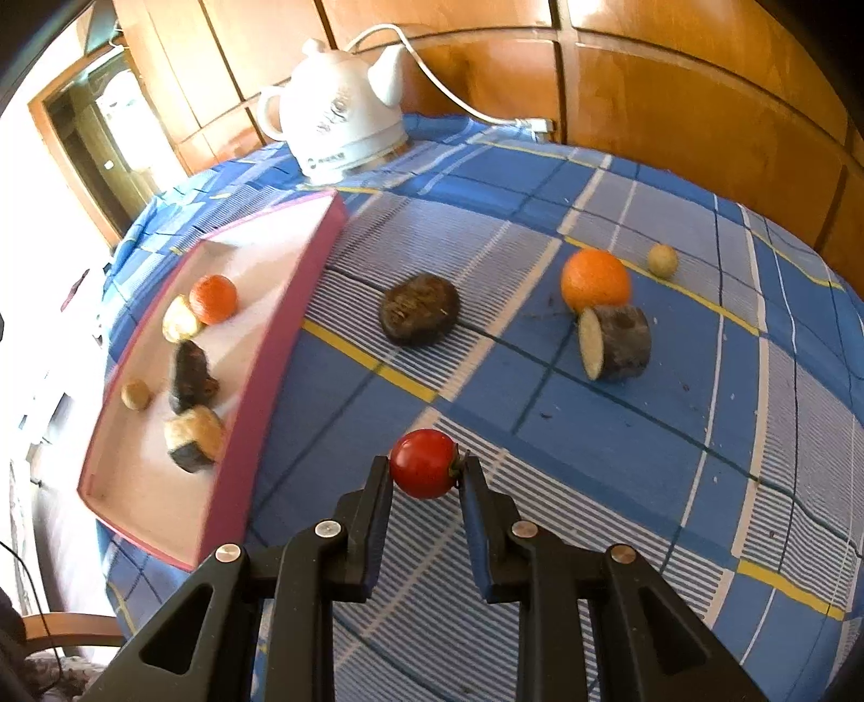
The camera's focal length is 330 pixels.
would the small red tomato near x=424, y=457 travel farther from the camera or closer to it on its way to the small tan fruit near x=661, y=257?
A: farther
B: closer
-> A
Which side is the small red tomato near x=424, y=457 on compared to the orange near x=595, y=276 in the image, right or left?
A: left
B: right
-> A
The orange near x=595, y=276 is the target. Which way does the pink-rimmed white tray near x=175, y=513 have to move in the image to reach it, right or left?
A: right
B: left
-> A
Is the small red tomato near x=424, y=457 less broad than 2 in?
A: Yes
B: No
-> A
